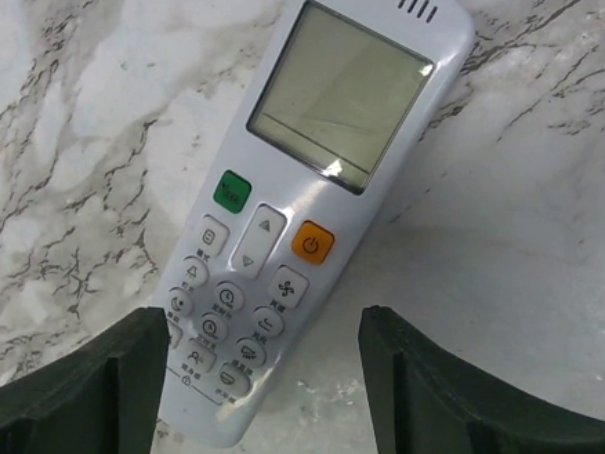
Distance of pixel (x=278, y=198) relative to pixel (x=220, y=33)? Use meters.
Approximately 0.058 metres

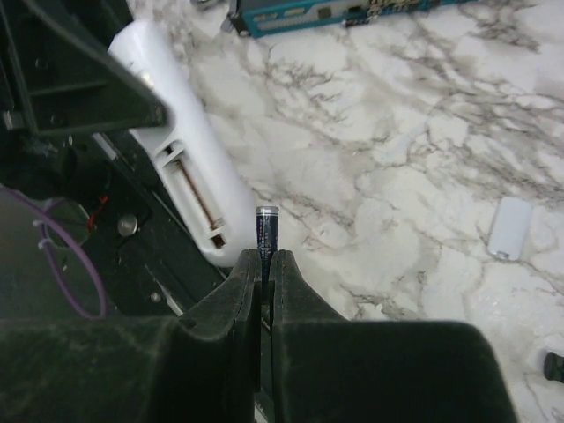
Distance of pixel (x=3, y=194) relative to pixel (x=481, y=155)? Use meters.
Approximately 0.640 metres

